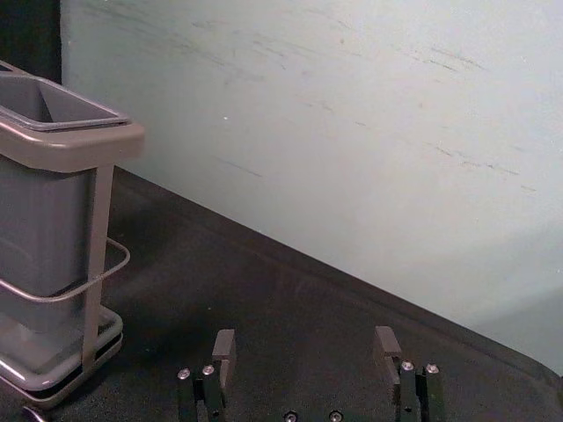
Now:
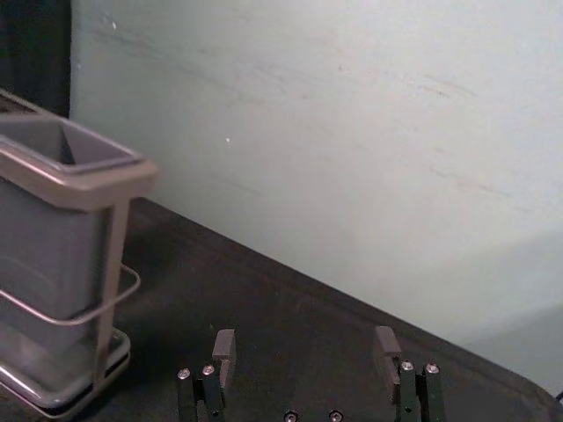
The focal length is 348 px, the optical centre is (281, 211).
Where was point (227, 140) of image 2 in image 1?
[225, 118]
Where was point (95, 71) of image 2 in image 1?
[86, 47]
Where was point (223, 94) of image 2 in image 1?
[219, 70]
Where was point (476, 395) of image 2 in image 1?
[482, 376]
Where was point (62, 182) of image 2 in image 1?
[35, 139]
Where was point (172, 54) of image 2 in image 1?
[167, 28]
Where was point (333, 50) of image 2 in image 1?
[335, 22]
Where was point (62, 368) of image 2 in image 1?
[48, 350]
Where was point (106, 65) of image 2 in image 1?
[98, 40]
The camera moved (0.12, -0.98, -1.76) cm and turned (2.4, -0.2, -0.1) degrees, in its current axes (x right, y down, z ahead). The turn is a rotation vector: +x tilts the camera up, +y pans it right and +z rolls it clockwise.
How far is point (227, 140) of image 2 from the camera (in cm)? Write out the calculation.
In image 1: (225, 118)
Lens distortion: small
With the camera's turn undone = (225, 118) rotated by (-2.4, 0.2, 0.1) degrees = (227, 133)
Shift in y = 133 − 140 = -7 px, too small to triangulate
Depth by eye ≈ 75.7 cm
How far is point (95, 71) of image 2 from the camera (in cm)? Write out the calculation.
In image 1: (86, 47)
Lens distortion: small
With the camera's turn undone = (86, 47) rotated by (-2.4, 0.2, 0.1) degrees = (91, 64)
Shift in y = 64 − 71 = -7 px, too small to triangulate
Depth by eye ≈ 80.7 cm
